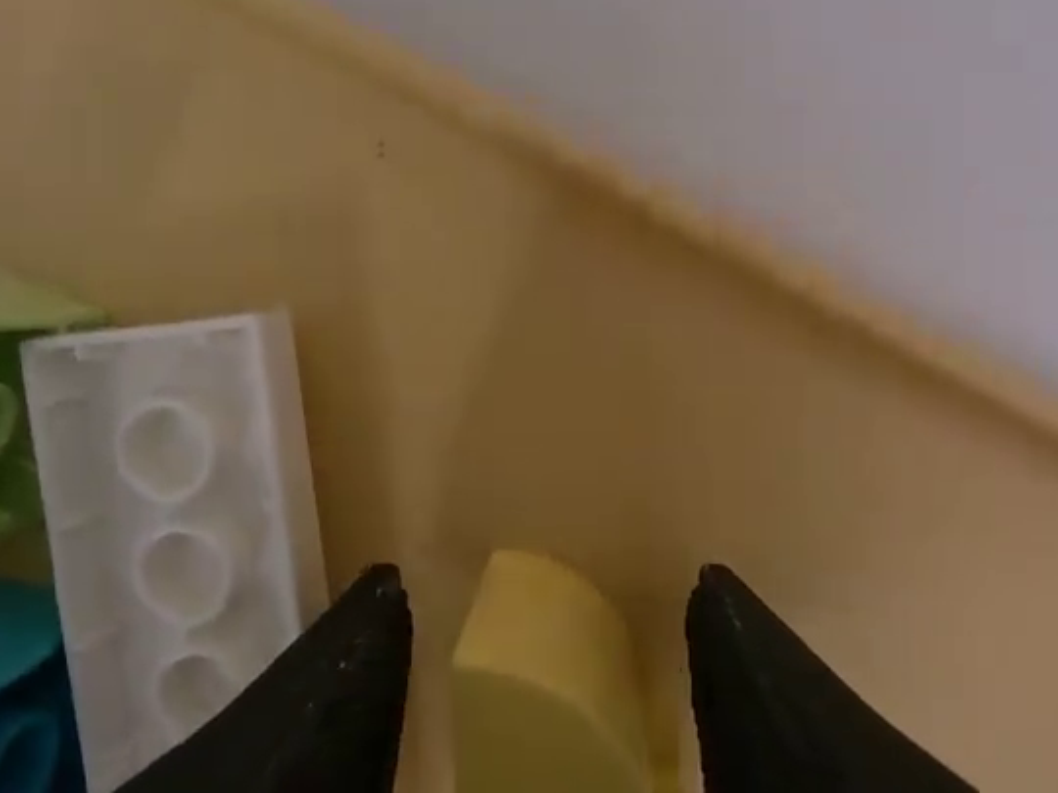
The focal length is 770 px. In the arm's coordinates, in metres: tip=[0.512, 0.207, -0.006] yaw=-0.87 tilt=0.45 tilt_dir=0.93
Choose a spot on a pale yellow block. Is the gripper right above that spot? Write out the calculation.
Pale yellow block: pixel (543, 678)
Spot straight below the gripper: (545, 607)
Error right in the picture ≈ 0.001 m
Error up in the picture ≈ 0.000 m
Picture right, in the arm's axes = (cos(yaw), sin(yaw)) = (cos(-0.87), sin(-0.87)) = (0.645, -0.764)
Picture up, in the arm's axes = (-sin(yaw), cos(yaw)) = (0.764, 0.645)
Move = error right * picture right + error up * picture up = 0.001 * (0.645, -0.764) + 0.000 * (0.764, 0.645) = (0.001, -0.001) m
New position = tip + move = (0.512, 0.207) + (0.001, -0.001) = (0.513, 0.206) m
Length of the move = sqrt(0.001^2 + (-0.001)^2) = 0.001 m
Lined up (within 0.02 m)? 0.001 < 0.02, so yes
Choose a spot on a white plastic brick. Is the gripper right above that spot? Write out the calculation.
White plastic brick: pixel (183, 519)
Spot straight below the gripper: (545, 607)
Error right in the picture ≈ -0.044 m
Error up in the picture ≈ 0.011 m
Picture right, in the arm's axes = (cos(yaw), sin(yaw)) = (cos(-0.87), sin(-0.87)) = (0.645, -0.764)
Picture up, in the arm's axes = (-sin(yaw), cos(yaw)) = (0.764, 0.645)
Move = error right * picture right + error up * picture up = -0.044 * (0.645, -0.764) + 0.011 * (0.764, 0.645) = (-0.020, 0.041) m
New position = tip + move = (0.512, 0.207) + (-0.020, 0.041) = (0.492, 0.248) m
Length of the move = sqrt((-0.020)^2 + 0.041^2) = 0.046 m
Lined up (within 0.02 m)? 0.046 >= 0.02, so no
